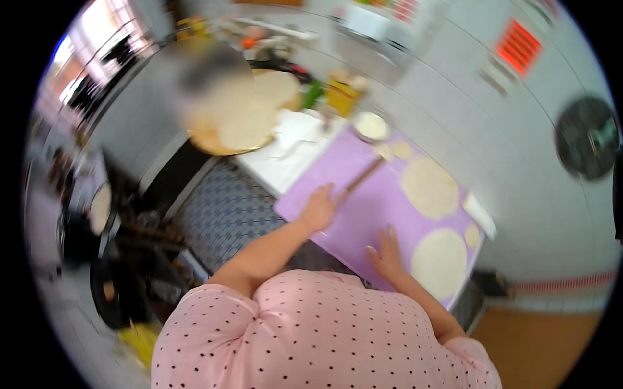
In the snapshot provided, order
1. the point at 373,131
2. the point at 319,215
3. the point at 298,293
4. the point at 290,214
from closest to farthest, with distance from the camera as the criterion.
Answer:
the point at 298,293 < the point at 319,215 < the point at 290,214 < the point at 373,131

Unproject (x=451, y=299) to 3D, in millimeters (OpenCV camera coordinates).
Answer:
(449, 376, 536)

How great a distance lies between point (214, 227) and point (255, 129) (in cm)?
100.1

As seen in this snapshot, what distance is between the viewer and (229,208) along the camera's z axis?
1.356 meters

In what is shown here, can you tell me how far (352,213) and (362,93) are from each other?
1.334ft

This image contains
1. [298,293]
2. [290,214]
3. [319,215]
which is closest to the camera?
[298,293]

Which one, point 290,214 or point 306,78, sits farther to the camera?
point 306,78

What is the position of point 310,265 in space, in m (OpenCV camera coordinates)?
(-0.103, 0.471, 1.270)

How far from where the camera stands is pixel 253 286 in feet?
0.930

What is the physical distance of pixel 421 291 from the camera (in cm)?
39.0

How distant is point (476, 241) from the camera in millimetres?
616

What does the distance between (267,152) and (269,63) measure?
0.509m

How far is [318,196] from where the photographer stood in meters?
0.514

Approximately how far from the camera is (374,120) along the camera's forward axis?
67.8 cm

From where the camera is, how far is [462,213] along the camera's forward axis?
24.72 inches

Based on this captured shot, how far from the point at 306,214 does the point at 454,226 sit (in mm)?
543

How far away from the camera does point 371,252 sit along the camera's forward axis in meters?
0.482

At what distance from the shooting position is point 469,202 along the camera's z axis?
622 mm

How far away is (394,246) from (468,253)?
1.253 feet

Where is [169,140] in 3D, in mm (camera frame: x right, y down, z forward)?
(-1329, -457, 1275)

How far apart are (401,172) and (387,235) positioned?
0.812ft

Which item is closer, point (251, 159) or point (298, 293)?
point (298, 293)

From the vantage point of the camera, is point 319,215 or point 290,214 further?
point 290,214
